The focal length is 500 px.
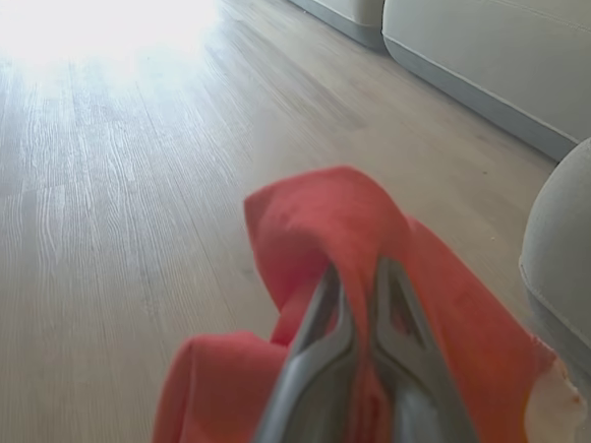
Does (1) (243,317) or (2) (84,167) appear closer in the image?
(1) (243,317)

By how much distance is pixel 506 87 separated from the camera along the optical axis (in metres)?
1.119

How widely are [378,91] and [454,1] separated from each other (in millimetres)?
351

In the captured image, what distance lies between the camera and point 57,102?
4.856 ft

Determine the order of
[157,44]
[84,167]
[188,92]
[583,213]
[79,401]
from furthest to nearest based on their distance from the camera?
[157,44]
[188,92]
[84,167]
[79,401]
[583,213]

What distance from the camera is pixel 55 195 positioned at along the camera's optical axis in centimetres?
109.6

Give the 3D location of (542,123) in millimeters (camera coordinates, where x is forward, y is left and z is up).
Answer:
(1038, -551, 222)

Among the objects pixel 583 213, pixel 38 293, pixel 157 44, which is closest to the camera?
pixel 583 213

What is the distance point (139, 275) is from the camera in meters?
0.889

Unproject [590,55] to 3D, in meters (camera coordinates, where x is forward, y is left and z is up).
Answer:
(0.887, -0.575, 0.329)

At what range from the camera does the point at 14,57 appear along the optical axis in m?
1.788

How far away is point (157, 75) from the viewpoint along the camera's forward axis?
1625 millimetres

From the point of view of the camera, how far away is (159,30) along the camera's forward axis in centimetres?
202.1

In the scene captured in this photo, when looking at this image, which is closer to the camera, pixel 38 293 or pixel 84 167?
pixel 38 293

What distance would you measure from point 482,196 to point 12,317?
0.872 metres

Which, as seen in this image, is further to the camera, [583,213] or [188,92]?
[188,92]

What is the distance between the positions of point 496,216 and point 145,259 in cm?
67.1

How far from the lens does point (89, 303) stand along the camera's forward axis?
0.845m

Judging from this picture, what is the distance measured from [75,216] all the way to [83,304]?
254 millimetres

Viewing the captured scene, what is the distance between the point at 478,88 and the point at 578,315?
2.616 ft

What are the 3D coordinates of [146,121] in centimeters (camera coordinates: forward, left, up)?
(137.2, 38.4, 26.4)

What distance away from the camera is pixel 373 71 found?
162.2 cm

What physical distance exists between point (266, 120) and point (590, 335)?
998mm
